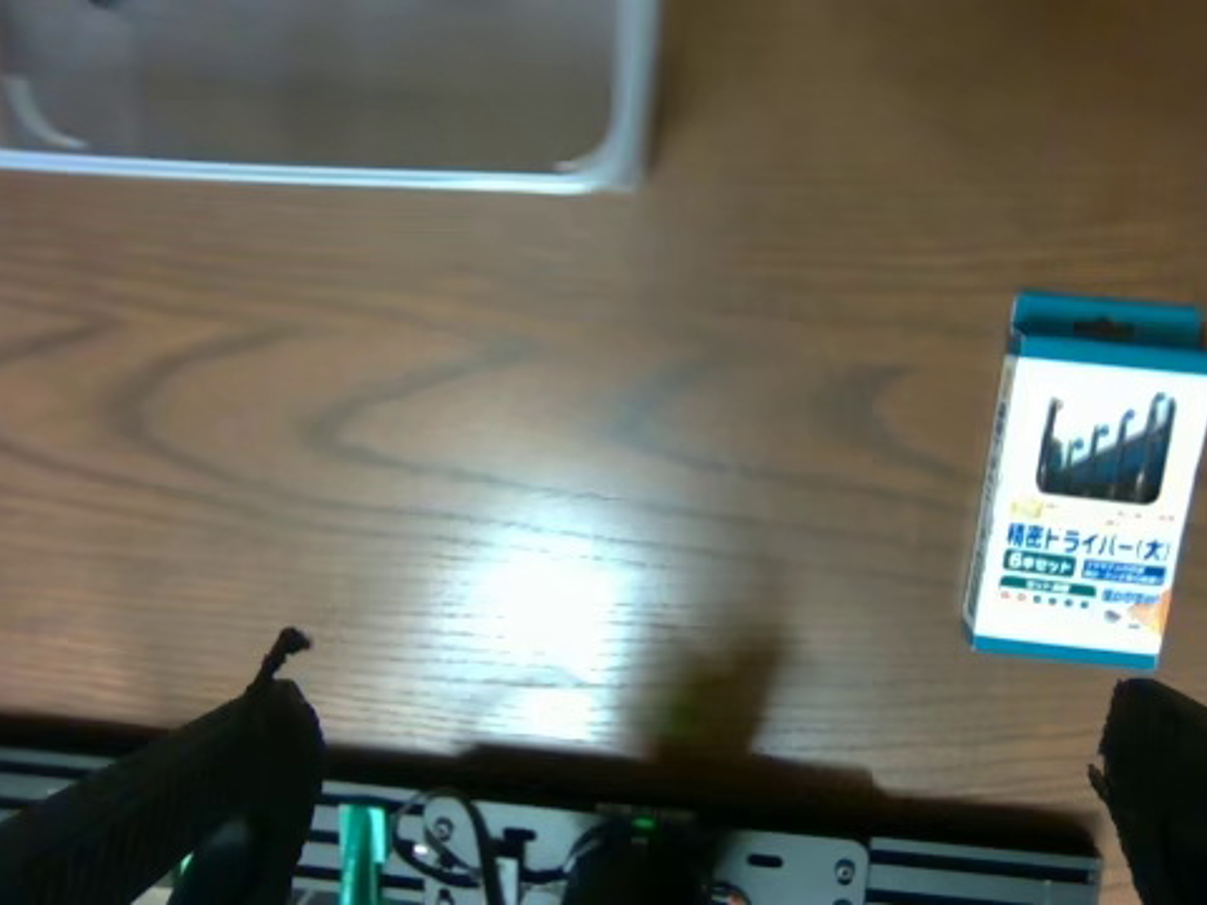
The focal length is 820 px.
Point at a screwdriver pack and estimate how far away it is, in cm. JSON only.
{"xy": [1110, 368], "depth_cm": 31.4}
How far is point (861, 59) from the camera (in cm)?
32.4
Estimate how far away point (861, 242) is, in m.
0.34
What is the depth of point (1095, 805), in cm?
36.9
